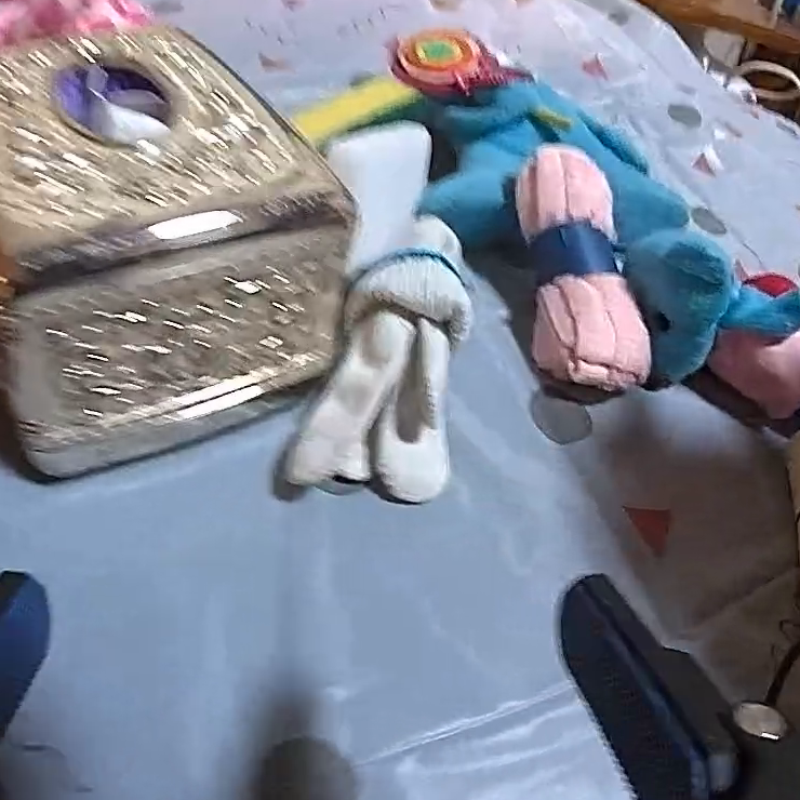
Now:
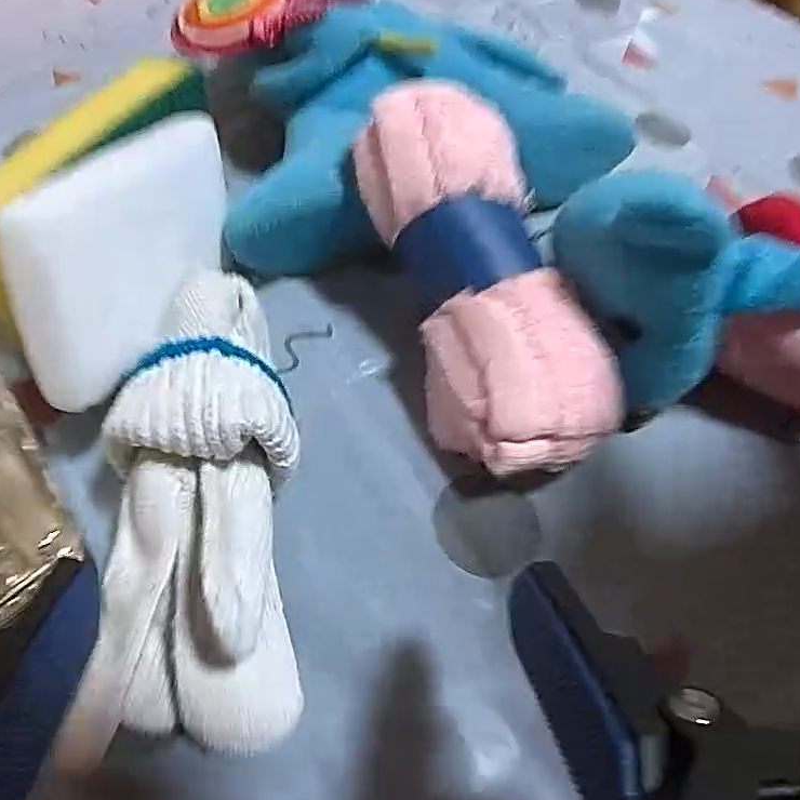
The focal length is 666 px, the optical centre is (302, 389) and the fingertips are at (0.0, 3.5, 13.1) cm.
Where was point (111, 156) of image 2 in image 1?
[384, 133]
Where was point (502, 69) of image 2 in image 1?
[610, 151]
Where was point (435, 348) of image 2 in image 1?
[545, 303]
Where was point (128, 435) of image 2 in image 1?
[380, 292]
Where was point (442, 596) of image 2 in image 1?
[532, 445]
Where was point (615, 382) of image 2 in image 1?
[649, 351]
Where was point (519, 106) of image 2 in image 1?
[618, 178]
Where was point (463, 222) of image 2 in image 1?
[576, 236]
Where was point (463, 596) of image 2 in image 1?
[544, 449]
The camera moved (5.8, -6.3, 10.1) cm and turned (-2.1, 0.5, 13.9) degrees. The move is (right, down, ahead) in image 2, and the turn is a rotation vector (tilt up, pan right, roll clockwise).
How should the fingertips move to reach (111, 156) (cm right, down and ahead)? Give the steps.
Match in image 1: (384, 133)
Lens distortion: too large to triangulate
Depth ~ 17.8 cm
Right of the camera ~ -5.5 cm
Down from the camera ~ -6.7 cm
From the fingertips = (right, down, depth) - fingertips = (-5.5, -6.7, 17.8) - (0.0, 3.5, 13.1) = (-5.5, -10.2, 4.7) cm
Between the fingers? no
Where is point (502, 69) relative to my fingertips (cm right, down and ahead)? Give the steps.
Match in image 1: (610, 151)
Lens distortion: too large to triangulate
Depth ~ 25.1 cm
Right of the camera ~ 8.5 cm
Down from the camera ~ -13.6 cm
From the fingertips = (right, down, depth) - fingertips = (8.5, -13.6, 25.1) - (0.0, 3.5, 13.1) = (8.5, -17.1, 12.0) cm
Between the fingers? no
